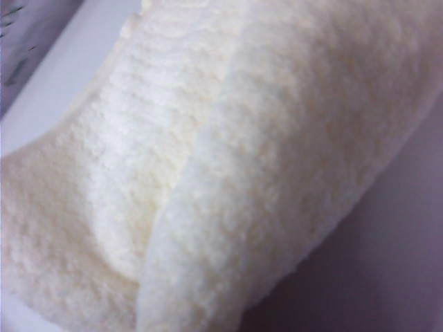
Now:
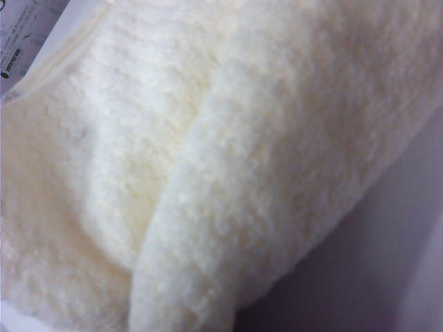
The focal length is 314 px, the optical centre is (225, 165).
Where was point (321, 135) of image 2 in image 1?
moved
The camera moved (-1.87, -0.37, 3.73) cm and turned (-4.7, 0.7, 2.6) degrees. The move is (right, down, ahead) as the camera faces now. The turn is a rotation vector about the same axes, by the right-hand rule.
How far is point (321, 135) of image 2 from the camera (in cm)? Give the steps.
In image 1: it moved, so can't triangulate
Depth ~ 9.9 cm
